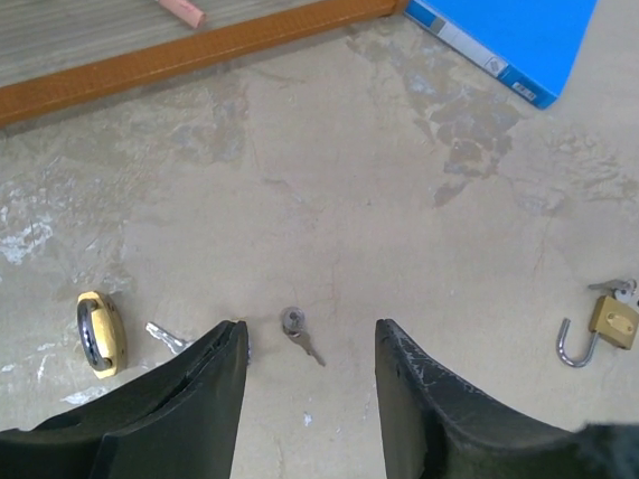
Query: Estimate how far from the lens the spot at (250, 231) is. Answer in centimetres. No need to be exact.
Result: 33
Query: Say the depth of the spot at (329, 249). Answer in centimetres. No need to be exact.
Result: 34
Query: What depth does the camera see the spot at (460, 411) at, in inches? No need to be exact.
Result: 3
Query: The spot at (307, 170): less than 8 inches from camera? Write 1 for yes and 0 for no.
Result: 0
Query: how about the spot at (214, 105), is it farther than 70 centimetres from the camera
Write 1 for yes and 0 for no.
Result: 0
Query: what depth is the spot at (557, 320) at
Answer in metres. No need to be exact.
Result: 0.37
